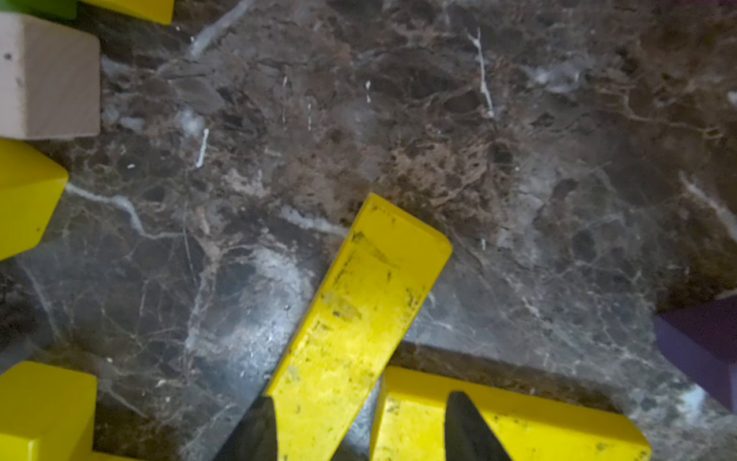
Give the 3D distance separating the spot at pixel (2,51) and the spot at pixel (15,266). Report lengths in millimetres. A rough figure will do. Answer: 79 mm
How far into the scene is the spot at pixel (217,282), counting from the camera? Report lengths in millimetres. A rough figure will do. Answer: 138 mm
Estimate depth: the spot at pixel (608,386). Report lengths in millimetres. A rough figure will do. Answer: 148 mm
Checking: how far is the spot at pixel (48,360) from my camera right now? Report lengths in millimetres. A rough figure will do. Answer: 146 mm
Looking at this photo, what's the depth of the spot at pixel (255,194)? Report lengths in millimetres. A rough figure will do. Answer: 130 mm
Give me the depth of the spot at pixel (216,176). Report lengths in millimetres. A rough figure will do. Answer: 128 mm
